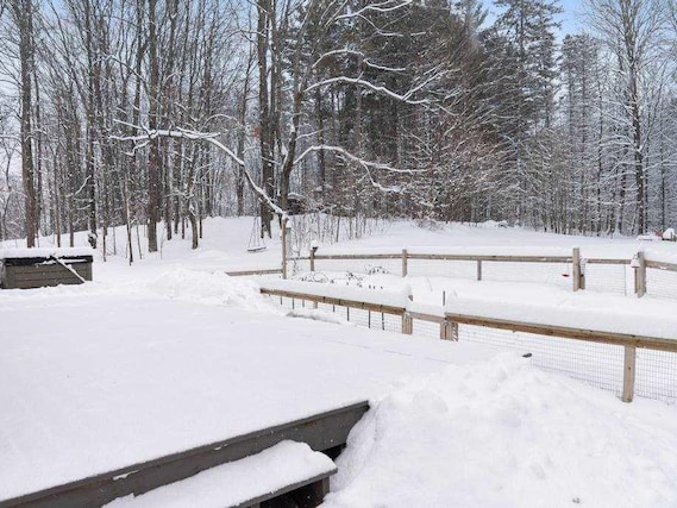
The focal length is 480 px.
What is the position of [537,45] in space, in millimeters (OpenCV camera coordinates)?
(11841, -12418, 29069)

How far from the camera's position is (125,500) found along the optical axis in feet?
6.23

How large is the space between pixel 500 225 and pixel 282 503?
2361cm

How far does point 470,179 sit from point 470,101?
3951 mm

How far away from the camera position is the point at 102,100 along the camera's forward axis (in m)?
17.5

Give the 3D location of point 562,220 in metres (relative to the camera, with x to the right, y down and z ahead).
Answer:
(14.16, -2.11, 30.93)

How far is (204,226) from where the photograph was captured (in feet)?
69.2

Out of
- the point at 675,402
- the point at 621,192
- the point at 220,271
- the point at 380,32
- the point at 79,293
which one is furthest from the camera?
the point at 621,192

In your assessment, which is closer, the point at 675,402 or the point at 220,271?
the point at 675,402

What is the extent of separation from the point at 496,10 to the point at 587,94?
7.59 meters

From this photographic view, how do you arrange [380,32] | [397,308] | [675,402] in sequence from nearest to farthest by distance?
[675,402]
[397,308]
[380,32]

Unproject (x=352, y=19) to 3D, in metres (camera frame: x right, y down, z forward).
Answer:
(0.59, -9.74, 20.05)

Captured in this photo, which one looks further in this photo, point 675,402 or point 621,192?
point 621,192

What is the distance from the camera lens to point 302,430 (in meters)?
2.48

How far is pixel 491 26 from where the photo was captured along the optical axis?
28384 mm

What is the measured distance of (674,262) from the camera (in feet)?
26.1

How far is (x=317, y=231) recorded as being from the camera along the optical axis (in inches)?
647

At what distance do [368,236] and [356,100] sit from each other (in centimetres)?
795

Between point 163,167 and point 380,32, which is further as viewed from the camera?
point 163,167

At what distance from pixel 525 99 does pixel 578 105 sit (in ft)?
9.48

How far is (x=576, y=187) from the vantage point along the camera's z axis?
29003mm

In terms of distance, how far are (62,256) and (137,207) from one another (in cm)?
972

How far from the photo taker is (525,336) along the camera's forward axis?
5822mm
